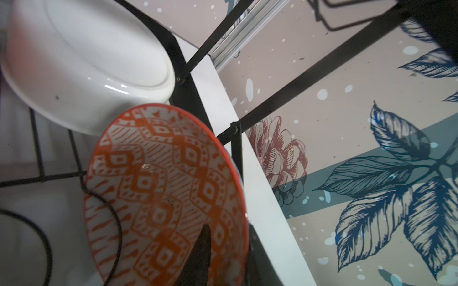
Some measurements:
(1) Where would you grab the plain white bowl located at column 86, row 63, its right or left side, to pull it out toward the nearest side edge of the image?
Solution: Left.
(2) If every pixel's x were replaced by width minus x, which side would the plain white bowl located at column 86, row 63 land on, left or right?
Solution: Right.
